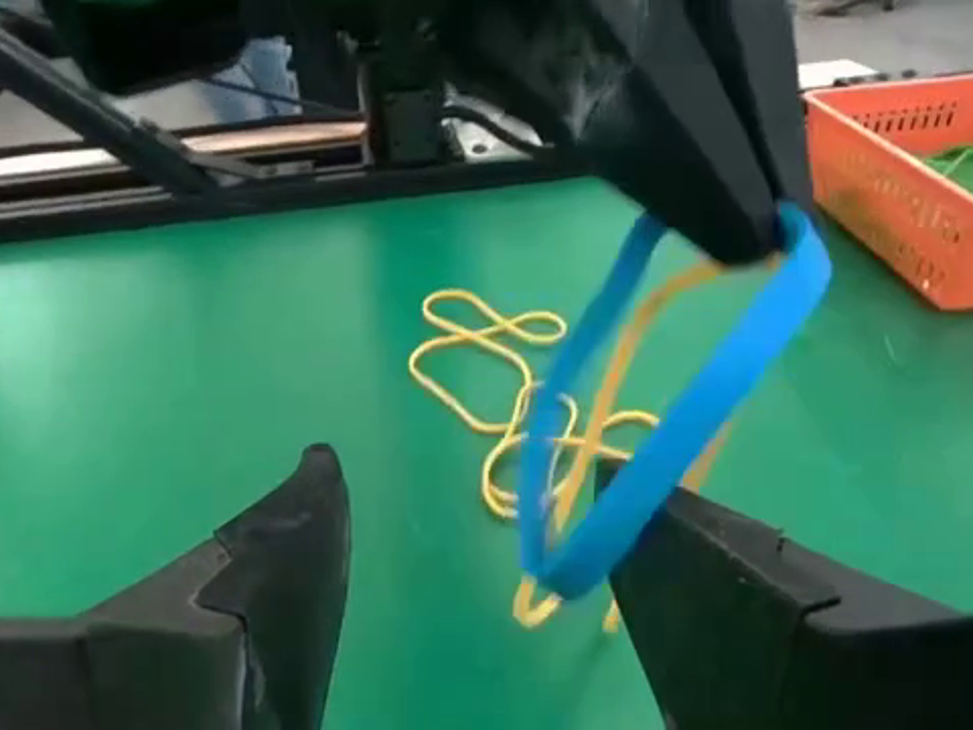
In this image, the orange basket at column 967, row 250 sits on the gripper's right.
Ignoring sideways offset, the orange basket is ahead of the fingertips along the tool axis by 0.18 metres.
